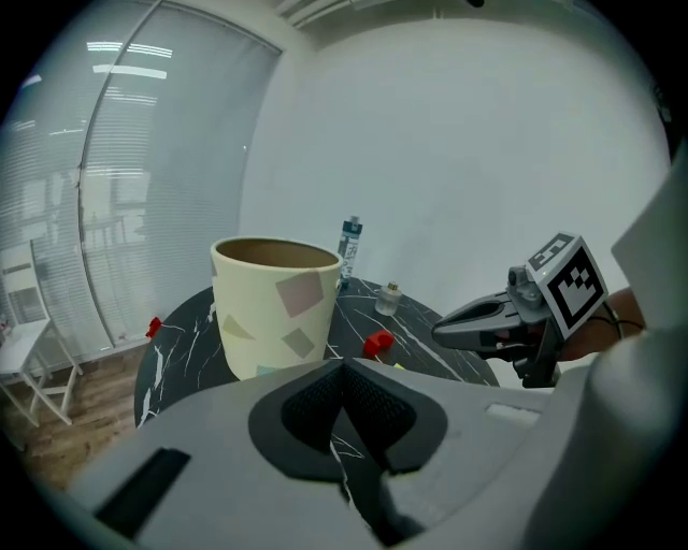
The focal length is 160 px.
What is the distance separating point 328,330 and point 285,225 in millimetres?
950

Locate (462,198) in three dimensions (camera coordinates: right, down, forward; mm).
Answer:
(508, -332, 561)

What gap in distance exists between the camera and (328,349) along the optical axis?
303 millimetres

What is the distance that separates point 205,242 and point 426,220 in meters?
1.388

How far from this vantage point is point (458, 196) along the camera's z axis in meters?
0.569

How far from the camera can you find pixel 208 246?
973mm

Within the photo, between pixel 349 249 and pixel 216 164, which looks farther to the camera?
pixel 216 164

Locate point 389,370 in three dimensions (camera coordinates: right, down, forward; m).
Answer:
(0.028, 0.056, 0.087)

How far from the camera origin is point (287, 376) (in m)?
0.077

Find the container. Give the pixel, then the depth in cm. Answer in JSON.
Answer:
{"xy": [276, 305], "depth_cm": 15.1}

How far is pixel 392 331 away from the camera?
409 mm

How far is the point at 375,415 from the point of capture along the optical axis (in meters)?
0.069

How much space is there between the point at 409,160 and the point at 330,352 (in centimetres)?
84.2

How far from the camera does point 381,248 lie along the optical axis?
2.588ft

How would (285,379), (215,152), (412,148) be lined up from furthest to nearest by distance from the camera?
(215,152) > (412,148) > (285,379)

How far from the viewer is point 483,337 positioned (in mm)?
126

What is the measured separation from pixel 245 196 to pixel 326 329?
4.375ft

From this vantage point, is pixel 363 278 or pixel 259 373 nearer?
pixel 259 373
